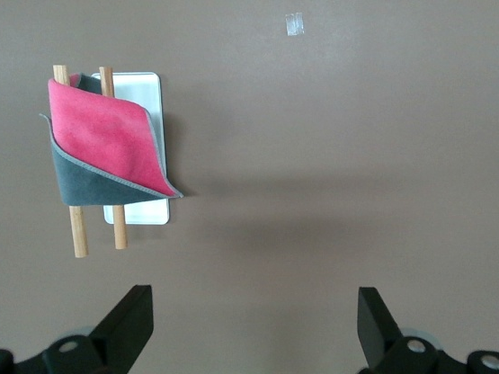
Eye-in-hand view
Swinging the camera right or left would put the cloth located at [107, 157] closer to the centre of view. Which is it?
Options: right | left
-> left
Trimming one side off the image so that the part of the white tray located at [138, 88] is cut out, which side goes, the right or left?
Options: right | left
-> left
